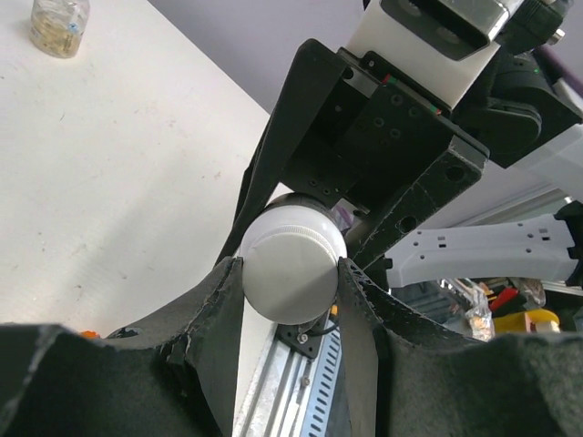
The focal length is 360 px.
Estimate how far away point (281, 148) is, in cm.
17.4
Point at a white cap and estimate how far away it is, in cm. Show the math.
Pixel: (292, 248)
Endpoints: (274, 321), (305, 206)
Span in the image = √((305 - 274)² + (321 - 206)²) = 119 px
Actual span ≈ 5.0 cm
Distance = focal length × actual span / span in the image = 360 × 5.0 / 119 = 15.1 cm
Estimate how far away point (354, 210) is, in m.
0.233
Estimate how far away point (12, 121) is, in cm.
36.3
